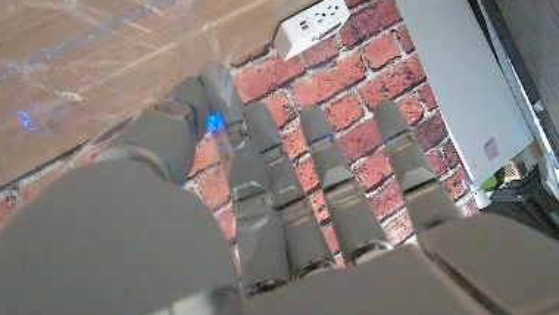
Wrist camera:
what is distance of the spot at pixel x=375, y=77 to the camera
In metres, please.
0.763 m

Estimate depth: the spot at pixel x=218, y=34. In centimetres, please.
53.5 cm

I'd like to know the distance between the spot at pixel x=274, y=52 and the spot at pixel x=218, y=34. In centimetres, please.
19.7 cm

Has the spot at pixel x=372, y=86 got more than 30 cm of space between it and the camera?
yep

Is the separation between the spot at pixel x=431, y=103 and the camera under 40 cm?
nope

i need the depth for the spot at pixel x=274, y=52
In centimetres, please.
71.0 cm

